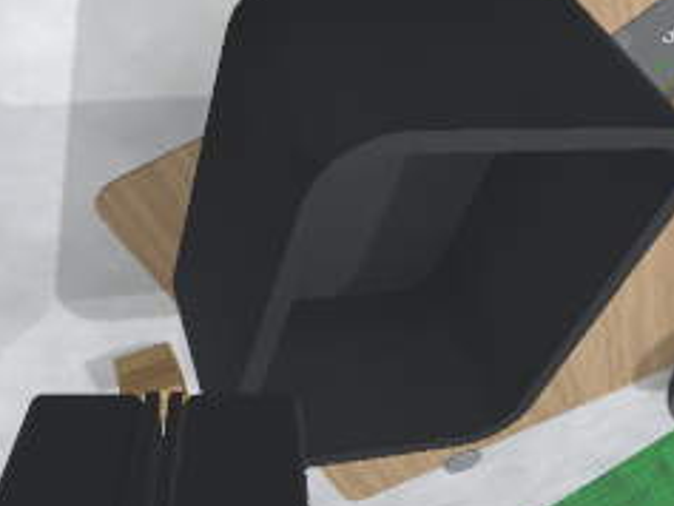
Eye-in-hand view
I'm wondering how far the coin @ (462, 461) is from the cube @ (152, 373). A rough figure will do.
255 millimeters
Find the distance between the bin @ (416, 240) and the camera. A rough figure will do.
368 millimeters
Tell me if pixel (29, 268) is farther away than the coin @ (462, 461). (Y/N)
N
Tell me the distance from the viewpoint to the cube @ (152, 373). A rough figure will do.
361 millimeters
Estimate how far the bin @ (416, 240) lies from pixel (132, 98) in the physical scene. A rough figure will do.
143 millimeters
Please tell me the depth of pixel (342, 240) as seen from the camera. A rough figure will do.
352 millimeters
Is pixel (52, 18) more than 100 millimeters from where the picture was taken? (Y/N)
Y
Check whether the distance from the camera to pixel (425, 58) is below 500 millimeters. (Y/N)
Y
